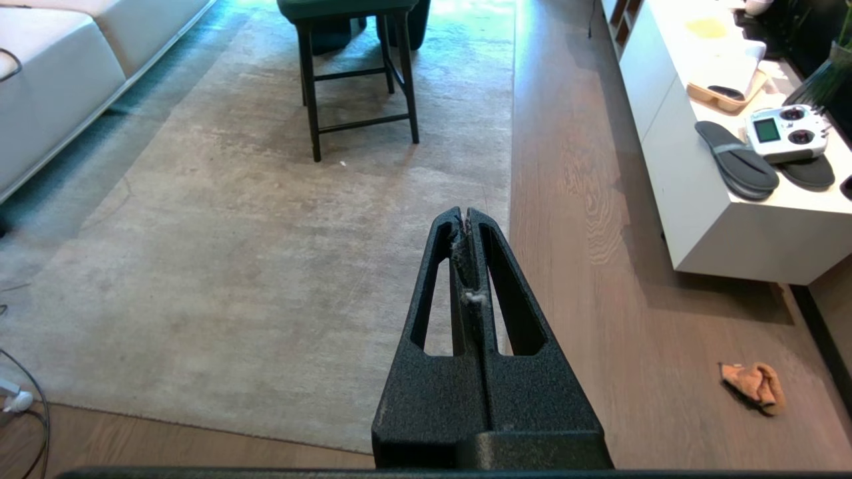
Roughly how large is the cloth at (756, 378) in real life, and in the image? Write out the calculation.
Physical span: about 10.5 cm
Edge pixels: (743, 396), (768, 365)
Span in pixels = sqrt((768 - 743)^2 + (396 - 365)^2) = 40 px
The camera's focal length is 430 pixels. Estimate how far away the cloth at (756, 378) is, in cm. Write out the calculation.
Depth = focal length * physical span / span in pixels = 430 * 10.5 / 40 = 112.9 cm
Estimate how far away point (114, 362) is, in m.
1.167
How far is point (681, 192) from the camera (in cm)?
125.5
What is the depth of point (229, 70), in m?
2.045
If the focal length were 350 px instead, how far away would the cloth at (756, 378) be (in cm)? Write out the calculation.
Depth = focal length * physical span / span in pixels = 350 * 10.5 / 40 = 91.9 cm
